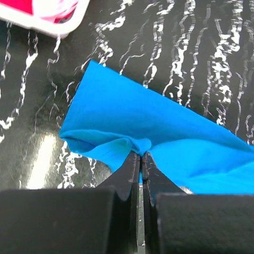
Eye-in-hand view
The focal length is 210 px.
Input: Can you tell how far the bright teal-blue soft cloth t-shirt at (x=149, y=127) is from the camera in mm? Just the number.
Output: 428
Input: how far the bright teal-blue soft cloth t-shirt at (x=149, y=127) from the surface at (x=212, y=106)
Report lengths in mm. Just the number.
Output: 164
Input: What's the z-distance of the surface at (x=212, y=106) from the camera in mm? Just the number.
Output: 464
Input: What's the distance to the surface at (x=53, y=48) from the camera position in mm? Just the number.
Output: 408
